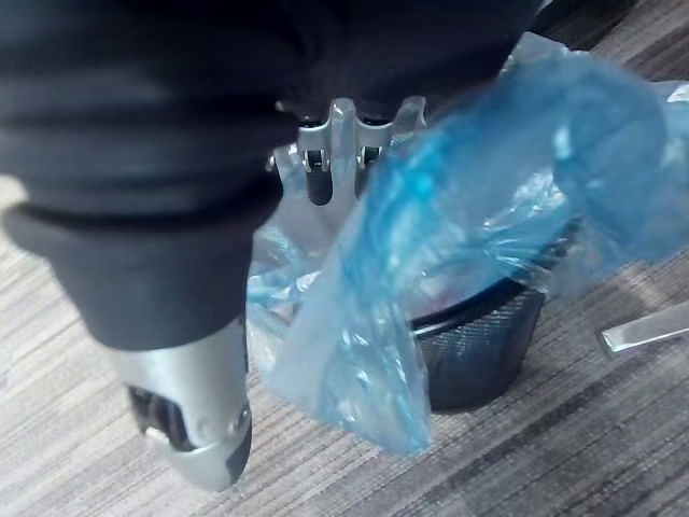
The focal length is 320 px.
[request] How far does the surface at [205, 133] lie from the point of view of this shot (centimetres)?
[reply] 5.1 cm.
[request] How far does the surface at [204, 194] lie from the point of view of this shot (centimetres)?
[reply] 5.5 cm.
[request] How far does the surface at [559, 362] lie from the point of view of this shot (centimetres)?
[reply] 46.4 cm.
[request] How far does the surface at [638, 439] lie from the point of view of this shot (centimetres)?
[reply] 40.9 cm.
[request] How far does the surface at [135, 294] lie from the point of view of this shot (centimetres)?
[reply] 6.0 cm.
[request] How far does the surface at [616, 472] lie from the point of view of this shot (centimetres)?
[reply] 40.4 cm.
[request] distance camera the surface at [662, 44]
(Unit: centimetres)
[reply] 55.1 cm.
